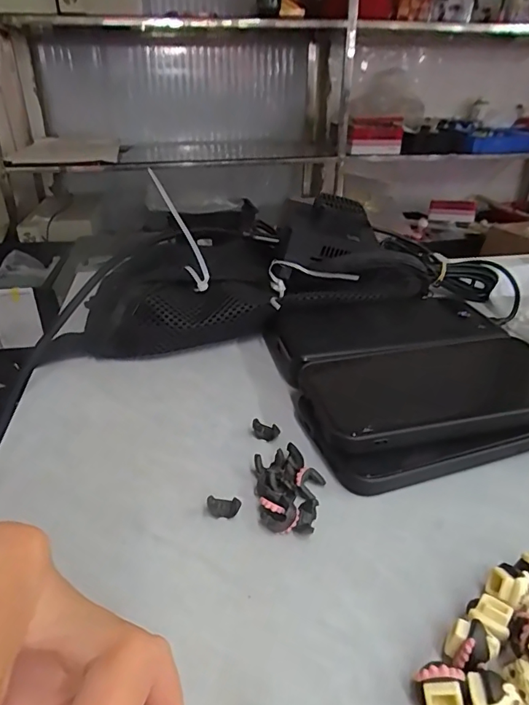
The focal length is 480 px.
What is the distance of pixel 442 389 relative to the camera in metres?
0.331

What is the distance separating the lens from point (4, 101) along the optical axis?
232.2 cm

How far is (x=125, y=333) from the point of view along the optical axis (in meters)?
0.340

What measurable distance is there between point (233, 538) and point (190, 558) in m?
0.021

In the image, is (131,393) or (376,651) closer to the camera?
(376,651)

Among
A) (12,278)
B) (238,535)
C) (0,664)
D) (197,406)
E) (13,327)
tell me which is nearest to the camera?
(0,664)

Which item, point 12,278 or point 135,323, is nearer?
point 135,323

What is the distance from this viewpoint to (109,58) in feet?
8.077

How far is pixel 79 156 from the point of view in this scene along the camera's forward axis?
2.444m

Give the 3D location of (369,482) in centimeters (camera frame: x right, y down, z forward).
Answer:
(5.1, 6.3, 23.3)

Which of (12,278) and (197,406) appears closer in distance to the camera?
(197,406)

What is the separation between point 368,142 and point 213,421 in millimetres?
2403

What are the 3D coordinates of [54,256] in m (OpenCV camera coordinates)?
(-0.899, -0.412, 2.054)

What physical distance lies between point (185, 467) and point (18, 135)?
267.0 centimetres

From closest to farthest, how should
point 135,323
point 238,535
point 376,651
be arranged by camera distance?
point 376,651 → point 238,535 → point 135,323

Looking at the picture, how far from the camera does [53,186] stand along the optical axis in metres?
2.591

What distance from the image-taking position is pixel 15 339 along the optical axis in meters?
1.543

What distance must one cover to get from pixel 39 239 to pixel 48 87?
0.921 metres

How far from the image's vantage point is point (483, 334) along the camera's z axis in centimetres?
33.0

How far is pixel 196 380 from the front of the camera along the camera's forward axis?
1.083 ft

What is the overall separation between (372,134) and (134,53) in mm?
1277

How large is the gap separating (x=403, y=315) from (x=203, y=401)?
0.524 ft

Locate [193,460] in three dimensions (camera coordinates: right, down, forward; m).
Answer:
(-0.039, 0.058, 0.258)
